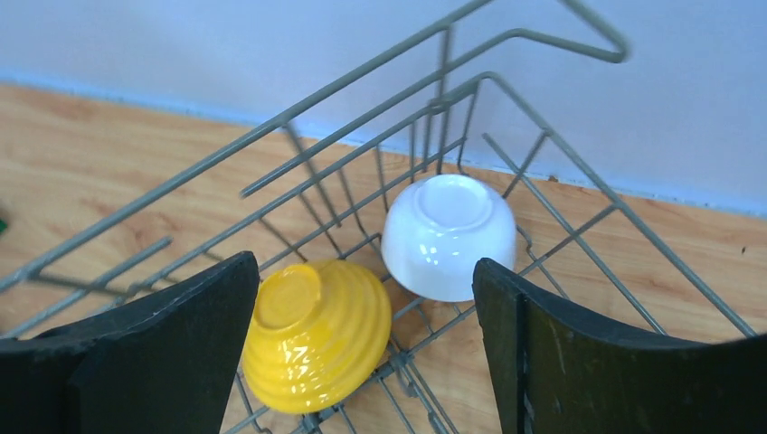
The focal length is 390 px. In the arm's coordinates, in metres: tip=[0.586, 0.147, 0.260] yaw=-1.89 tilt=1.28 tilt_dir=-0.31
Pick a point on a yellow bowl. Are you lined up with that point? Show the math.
Yellow bowl: at (320, 321)
Going straight down, the gripper lands at: (379, 317)
Gap right in the image ≈ -0.038 m
Gap up in the image ≈ -0.005 m
Image right, in the arm's axes = (cos(yaw), sin(yaw)) = (cos(-1.89), sin(-1.89)) = (-0.314, -0.949)
Image up, in the arm's axes = (-sin(yaw), cos(yaw)) = (0.949, -0.314)
Move = gap right × image right + gap up × image up = -0.038 × (-0.314, -0.949) + (-0.005) × (0.949, -0.314) = (0.007, 0.038) m
New position = tip + move = (0.586, 0.147) + (0.007, 0.038) = (0.593, 0.185) m
Distance to move = √(0.007² + 0.038²) = 0.039 m
Lined up (within 0.02 m)? 0.039 ≥ 0.02, so no
